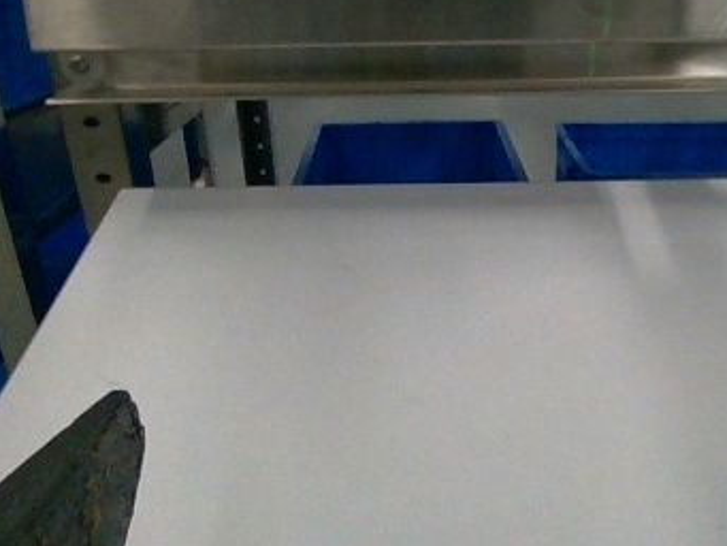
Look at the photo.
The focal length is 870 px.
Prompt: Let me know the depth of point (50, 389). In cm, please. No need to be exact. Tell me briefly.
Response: Somewhere near 44cm.

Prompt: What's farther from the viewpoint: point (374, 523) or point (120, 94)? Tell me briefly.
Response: Point (120, 94) is farther.

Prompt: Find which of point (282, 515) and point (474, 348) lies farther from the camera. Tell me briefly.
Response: Farther: point (474, 348)

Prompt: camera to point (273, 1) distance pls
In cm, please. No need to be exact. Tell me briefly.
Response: Roughly 49cm.

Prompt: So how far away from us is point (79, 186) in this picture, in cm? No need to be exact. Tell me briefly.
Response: About 72cm.

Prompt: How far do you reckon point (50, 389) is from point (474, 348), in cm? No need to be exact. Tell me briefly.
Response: Around 21cm, point to point.

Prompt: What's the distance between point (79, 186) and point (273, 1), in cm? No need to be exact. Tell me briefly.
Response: I'd say 31cm.

